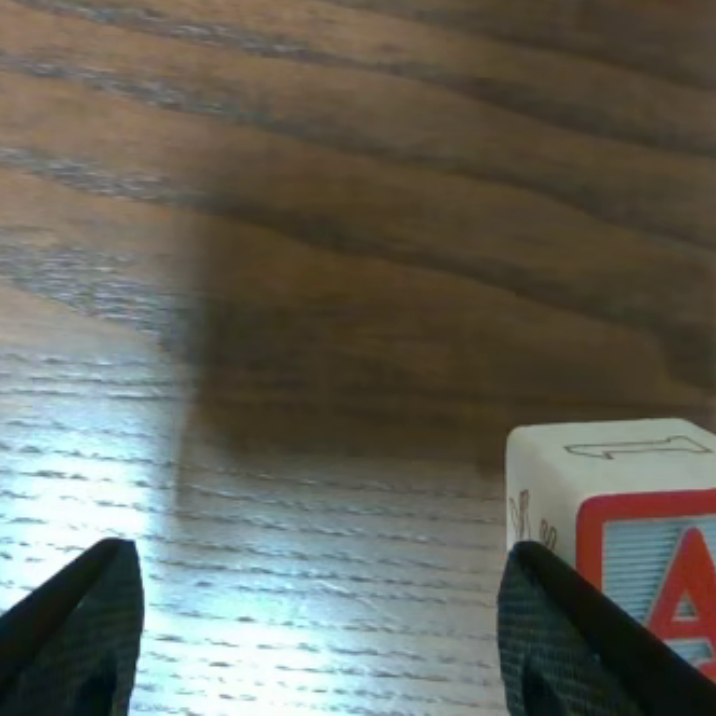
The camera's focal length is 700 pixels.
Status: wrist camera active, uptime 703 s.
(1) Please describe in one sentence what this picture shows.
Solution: A white block with a red-framed letter A sits at the right on a brown, wood-grained surface, with two dark gripper fingertips visible at the bottom edge.
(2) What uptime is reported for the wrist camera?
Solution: The reported uptime is 703 s.
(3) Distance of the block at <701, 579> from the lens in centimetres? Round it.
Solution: Approx. 9 cm
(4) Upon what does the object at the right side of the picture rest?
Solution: On a wood-grained surface.
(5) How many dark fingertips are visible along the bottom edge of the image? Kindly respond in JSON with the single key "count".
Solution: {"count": 2}
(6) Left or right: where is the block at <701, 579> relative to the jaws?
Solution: Right
